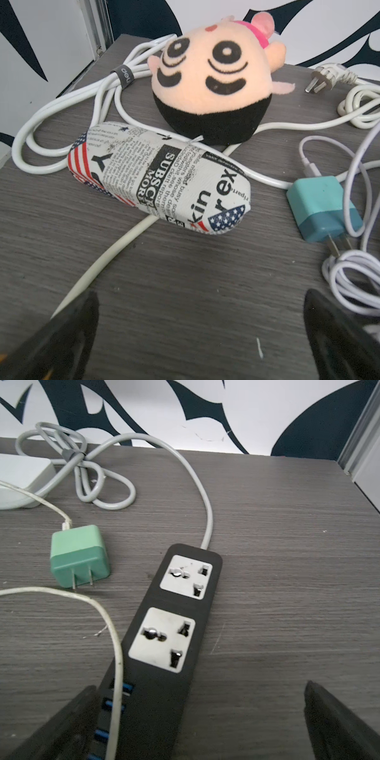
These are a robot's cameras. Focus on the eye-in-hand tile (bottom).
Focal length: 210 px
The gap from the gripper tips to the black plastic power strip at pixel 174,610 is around sixty-five millimetres.
